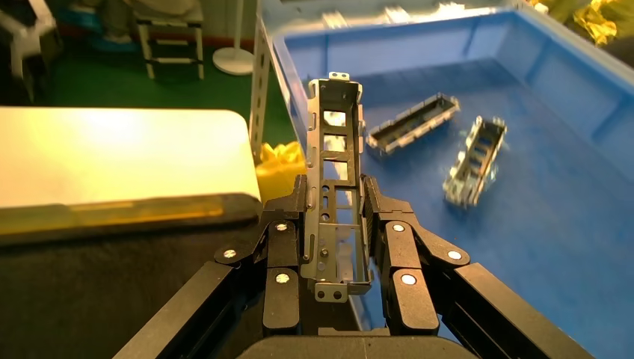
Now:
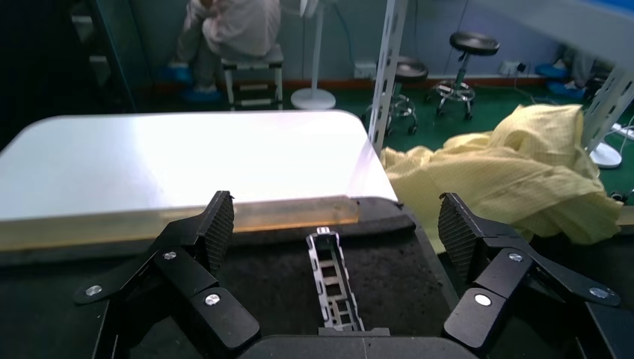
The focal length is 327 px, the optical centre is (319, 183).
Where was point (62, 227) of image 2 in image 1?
out of view
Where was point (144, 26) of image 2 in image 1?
out of view
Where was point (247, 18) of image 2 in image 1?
out of view
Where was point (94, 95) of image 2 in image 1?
out of view
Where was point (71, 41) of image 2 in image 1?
out of view
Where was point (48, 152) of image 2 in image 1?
out of view
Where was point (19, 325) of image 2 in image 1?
out of view
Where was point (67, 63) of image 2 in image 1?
out of view
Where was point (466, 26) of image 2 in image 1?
out of view
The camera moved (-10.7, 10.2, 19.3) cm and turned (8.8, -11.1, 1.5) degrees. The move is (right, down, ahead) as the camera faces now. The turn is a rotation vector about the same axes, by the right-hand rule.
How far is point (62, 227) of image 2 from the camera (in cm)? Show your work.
Match in image 1: out of view, so can't triangulate
Estimated depth ≈ 36.4 cm
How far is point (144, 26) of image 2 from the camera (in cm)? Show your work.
Match in image 1: out of view, so can't triangulate
Estimated depth ≈ 210.8 cm
